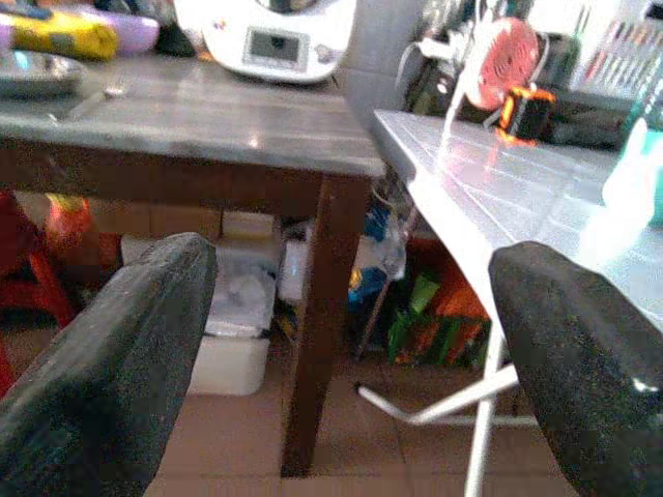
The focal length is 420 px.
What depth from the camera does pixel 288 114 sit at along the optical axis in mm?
674

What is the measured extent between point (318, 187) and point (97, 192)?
264 mm

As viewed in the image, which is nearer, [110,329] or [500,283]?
[110,329]

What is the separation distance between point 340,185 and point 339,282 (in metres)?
0.157

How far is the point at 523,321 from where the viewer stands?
85mm

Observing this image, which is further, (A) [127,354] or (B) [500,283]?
(B) [500,283]

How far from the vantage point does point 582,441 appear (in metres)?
0.067

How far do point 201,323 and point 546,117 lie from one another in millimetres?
803

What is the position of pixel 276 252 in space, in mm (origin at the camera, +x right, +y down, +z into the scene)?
(-142, 29, 1097)

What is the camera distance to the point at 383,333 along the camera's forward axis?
46.22 inches

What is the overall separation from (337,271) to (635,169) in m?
0.369

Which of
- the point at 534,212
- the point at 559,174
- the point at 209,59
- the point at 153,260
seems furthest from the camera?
the point at 209,59

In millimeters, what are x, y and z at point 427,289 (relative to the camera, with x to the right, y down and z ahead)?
(241, 121, 1039)

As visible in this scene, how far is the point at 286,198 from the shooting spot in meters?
0.524

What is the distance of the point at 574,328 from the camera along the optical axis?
0.225ft

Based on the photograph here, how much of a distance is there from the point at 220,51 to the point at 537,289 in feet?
2.753

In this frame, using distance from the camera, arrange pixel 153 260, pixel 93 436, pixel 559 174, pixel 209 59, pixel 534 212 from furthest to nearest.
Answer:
pixel 209 59, pixel 559 174, pixel 534 212, pixel 153 260, pixel 93 436

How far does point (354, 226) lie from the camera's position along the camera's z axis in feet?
1.815

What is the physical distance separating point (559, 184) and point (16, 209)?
0.957 m

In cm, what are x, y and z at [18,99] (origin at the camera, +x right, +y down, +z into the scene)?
(-37.1, -16.7, 49.5)

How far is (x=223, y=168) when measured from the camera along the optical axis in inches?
19.28

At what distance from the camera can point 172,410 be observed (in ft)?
0.250
